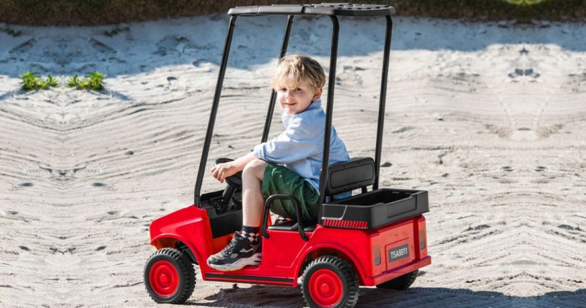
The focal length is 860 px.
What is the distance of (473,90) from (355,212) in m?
6.70

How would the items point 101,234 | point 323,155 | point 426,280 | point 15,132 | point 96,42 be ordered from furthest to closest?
point 96,42 > point 15,132 > point 101,234 > point 426,280 > point 323,155

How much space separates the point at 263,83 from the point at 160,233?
18.8 feet

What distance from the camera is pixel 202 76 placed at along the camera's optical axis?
10773 millimetres

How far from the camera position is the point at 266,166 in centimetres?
478

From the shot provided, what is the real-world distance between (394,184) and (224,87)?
320 cm

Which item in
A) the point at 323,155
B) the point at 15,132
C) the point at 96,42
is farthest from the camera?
the point at 96,42

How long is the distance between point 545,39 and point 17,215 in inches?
299

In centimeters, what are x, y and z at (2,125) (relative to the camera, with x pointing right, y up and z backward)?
(-328, 32, -971)

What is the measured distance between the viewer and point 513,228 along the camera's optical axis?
6.58 metres

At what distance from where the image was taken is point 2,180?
27.9 feet

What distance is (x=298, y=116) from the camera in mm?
4738

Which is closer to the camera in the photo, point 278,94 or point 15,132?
point 278,94

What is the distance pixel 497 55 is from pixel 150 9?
4725mm

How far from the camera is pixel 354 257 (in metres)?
4.53

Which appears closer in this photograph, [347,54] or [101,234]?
[101,234]

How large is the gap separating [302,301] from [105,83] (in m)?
6.26

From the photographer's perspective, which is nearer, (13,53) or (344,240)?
(344,240)

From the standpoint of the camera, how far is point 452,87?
10.8 meters

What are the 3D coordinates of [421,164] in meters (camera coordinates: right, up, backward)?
(1.31, -0.10, -8.77)

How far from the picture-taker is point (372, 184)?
5090mm

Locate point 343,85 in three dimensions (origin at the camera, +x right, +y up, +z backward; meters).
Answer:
(0.63, 0.85, -10.76)

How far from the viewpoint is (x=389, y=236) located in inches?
183
